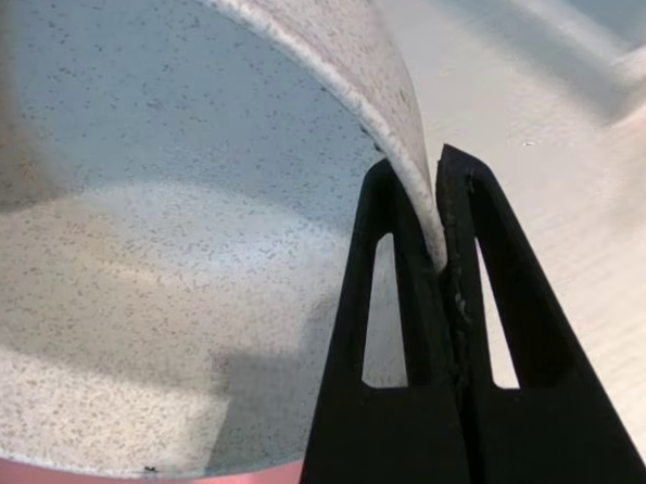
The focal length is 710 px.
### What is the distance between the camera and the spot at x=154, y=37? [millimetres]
166 millimetres

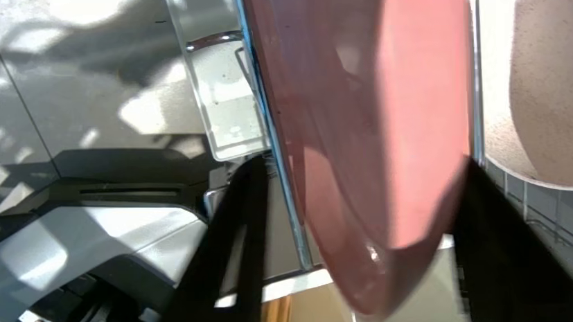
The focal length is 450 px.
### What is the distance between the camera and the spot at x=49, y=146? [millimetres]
805 millimetres

